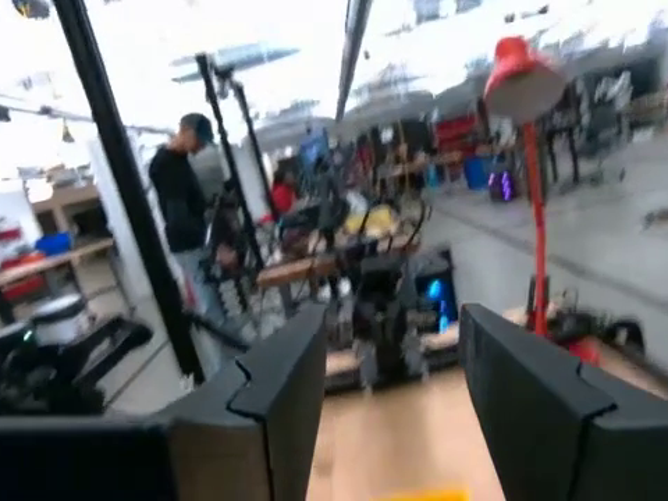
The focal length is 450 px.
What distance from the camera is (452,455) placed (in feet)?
1.970

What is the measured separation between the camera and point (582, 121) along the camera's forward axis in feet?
18.653

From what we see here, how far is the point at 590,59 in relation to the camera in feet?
17.966

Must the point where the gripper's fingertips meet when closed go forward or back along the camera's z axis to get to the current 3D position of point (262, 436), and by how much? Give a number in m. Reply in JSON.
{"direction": "back", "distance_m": 0.052}

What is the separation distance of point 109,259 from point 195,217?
356.2cm

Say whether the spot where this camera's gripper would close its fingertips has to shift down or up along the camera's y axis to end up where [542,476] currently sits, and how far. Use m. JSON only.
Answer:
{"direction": "down", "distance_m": 0.018}

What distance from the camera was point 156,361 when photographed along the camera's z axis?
390.6 cm

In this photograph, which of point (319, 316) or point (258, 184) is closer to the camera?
point (319, 316)

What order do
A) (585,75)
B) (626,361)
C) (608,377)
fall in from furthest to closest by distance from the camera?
(585,75) → (626,361) → (608,377)

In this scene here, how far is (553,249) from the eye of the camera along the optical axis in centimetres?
406.2

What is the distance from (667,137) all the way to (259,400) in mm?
6878

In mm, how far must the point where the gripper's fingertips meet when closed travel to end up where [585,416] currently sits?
53

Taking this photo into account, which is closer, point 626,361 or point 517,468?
point 517,468

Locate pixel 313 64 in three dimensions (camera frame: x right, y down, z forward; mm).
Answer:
(-222, -2095, 5084)

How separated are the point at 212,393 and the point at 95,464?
2.9 cm

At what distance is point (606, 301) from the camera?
2804 mm

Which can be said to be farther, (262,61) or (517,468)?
(262,61)

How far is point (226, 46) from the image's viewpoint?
4656mm

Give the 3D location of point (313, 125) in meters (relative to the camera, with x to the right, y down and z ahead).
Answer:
(-0.233, -1.479, 5.367)

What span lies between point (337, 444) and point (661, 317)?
251.0cm

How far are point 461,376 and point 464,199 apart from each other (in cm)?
654.3

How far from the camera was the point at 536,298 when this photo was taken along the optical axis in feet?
2.430

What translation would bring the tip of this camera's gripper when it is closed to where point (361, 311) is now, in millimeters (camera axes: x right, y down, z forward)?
(24, 70, 546)

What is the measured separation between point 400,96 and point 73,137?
3.787 m

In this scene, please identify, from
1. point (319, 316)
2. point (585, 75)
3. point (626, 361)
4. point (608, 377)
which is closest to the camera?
point (608, 377)

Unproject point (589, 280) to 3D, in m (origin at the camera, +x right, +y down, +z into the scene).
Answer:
(1.866, 0.218, 3.199)

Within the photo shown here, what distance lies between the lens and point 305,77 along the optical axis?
201.97 inches
